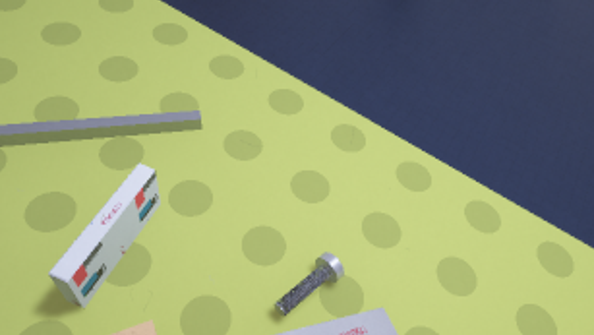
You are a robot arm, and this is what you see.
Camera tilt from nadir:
38°
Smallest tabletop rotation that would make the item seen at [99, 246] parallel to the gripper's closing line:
71°
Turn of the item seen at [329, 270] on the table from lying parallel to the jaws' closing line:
46°
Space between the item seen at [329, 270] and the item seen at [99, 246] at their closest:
9.5 cm
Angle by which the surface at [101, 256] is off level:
89°
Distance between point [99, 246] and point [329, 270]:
13.0 cm
